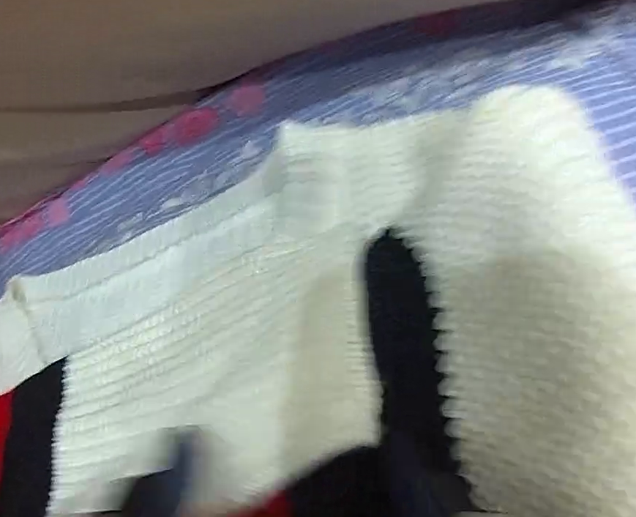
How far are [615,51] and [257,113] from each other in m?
0.198

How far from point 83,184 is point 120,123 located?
58mm

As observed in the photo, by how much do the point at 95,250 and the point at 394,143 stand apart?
0.183m

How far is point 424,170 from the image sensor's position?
0.148 metres

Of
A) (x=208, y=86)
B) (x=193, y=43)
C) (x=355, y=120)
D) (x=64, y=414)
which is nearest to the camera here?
(x=64, y=414)

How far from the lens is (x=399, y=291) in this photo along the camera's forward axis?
0.442 ft

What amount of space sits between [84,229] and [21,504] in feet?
0.593

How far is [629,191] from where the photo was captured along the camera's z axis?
130 millimetres

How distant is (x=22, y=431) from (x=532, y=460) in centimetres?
21.0

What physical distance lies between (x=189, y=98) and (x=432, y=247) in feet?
0.783

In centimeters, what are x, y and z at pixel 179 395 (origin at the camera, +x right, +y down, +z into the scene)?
(-4.9, 4.8, 15.1)

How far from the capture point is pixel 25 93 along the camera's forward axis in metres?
0.248

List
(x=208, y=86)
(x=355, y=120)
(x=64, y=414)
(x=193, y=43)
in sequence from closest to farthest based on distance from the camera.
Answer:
(x=64, y=414) < (x=355, y=120) < (x=193, y=43) < (x=208, y=86)

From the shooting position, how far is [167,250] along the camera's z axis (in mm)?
191

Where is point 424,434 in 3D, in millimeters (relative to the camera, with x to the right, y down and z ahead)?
(27, 43, 105)

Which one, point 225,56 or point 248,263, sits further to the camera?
point 225,56

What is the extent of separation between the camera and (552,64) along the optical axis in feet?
0.549

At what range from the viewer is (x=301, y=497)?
0.114 m

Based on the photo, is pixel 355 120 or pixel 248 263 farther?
pixel 355 120

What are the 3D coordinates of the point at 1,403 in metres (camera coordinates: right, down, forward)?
(-0.167, 0.071, 0.187)

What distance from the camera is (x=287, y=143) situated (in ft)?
0.564

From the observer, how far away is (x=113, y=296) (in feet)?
0.632

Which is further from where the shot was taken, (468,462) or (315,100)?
(315,100)
